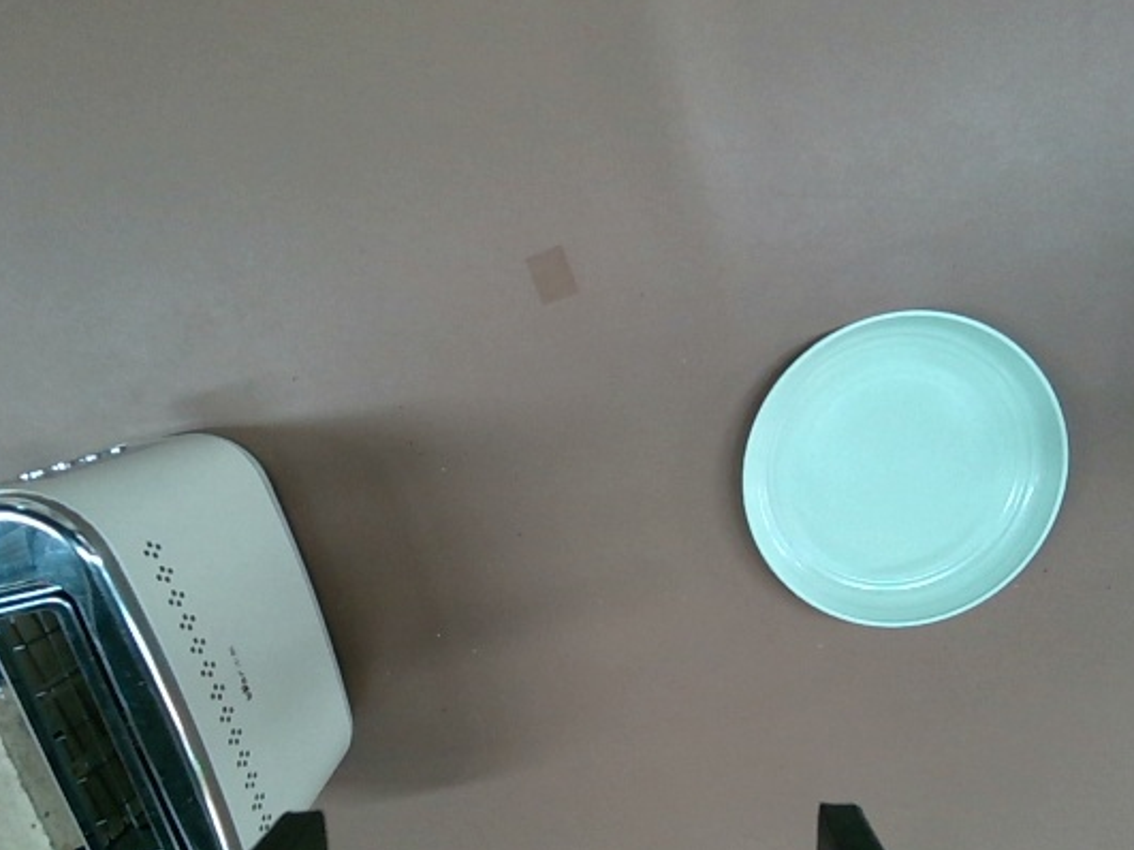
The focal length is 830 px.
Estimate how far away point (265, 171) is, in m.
0.492
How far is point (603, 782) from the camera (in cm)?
59.8
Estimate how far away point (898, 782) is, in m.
0.592
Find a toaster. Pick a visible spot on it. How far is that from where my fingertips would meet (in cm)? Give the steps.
Where the fingertips would meet: pixel (578, 826), depth: about 16.4 cm
Toaster: pixel (127, 594), depth: about 37.6 cm
Forward = object depth - fingertip depth = 37.6 - 16.4 = 21.2 cm
Right of the fingertips: about -22.0 cm
Down from the fingertips: about -2.5 cm
Straight-line distance = sqrt(forward^2 + right^2 + down^2) = sqrt(21.2^2 + (-22.0)^2 + (-2.5)^2) = 30.7 cm
